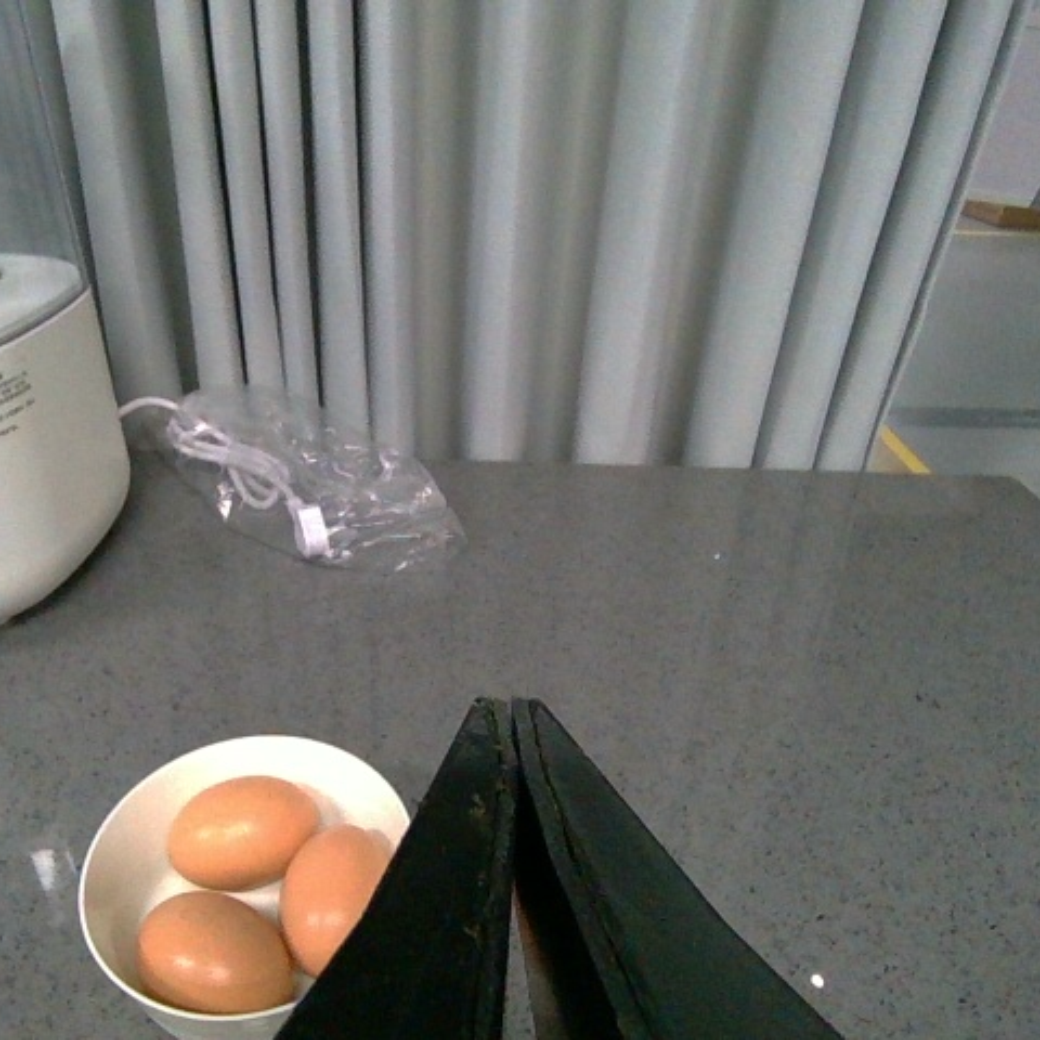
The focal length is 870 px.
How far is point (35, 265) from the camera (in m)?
0.543
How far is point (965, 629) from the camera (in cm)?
51.0
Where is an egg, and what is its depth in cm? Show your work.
Location: (332, 878)
Opposite edges: (288, 944), (364, 831)
Span in pixels = √((364 - 288)² + (944 - 831)²) = 136 px
Physical span ≈ 4.8 cm
Distance = focal length × physical span / span in pixels = 870 × 4.8 / 136 = 30.7 cm
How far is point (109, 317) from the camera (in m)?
0.683
